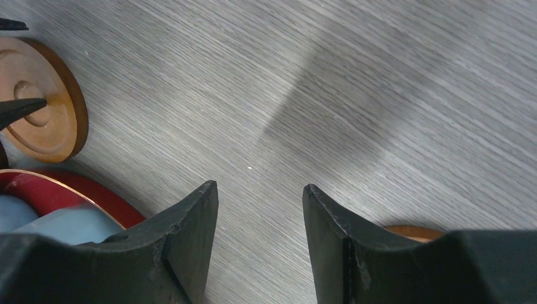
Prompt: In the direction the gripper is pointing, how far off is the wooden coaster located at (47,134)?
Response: 8.9cm

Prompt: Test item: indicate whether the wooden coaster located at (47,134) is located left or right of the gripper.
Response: Left

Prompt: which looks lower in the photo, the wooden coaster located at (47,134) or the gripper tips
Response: The gripper tips

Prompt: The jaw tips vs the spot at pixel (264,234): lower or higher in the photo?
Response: Higher

